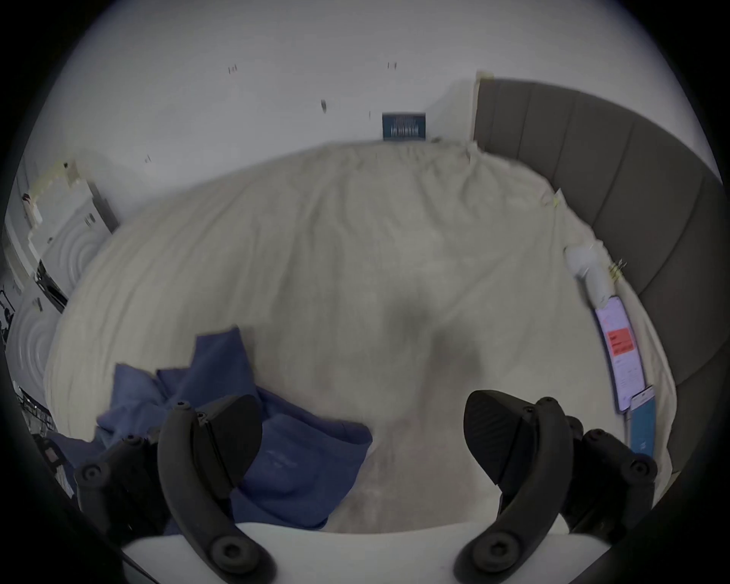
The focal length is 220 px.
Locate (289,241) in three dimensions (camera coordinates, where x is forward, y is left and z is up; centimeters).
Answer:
(30.0, 11.3, 7.5)

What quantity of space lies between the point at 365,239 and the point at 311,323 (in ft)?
0.45

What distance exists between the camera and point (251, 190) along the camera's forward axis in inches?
18.51

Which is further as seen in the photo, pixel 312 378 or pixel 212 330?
pixel 212 330

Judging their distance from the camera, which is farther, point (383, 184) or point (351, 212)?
point (383, 184)

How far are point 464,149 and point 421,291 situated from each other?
0.59 m

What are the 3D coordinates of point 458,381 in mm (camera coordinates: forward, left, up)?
(166, -80, -77)

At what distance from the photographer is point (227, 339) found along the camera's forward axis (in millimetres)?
189

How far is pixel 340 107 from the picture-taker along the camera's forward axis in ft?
2.05

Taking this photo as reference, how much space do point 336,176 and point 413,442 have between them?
19.81 inches

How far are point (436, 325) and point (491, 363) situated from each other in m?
0.07

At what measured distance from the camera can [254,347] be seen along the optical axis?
20.2cm

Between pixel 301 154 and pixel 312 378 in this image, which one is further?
pixel 301 154

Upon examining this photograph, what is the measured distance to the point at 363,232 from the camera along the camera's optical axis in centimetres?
29.6

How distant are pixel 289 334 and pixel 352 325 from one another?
6.5cm

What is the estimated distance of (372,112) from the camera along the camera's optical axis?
647mm

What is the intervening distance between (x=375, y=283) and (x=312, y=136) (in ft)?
2.65

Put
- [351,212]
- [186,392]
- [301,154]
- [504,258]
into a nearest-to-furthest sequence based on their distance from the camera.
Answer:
[186,392]
[504,258]
[351,212]
[301,154]

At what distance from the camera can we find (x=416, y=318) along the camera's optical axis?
207 millimetres

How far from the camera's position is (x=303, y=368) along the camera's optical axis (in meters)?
0.19

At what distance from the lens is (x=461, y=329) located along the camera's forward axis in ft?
0.64

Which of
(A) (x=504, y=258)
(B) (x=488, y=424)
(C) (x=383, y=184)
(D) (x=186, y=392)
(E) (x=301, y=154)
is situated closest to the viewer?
(B) (x=488, y=424)

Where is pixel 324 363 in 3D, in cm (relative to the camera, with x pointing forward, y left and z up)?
(18.8, 3.7, -6.5)
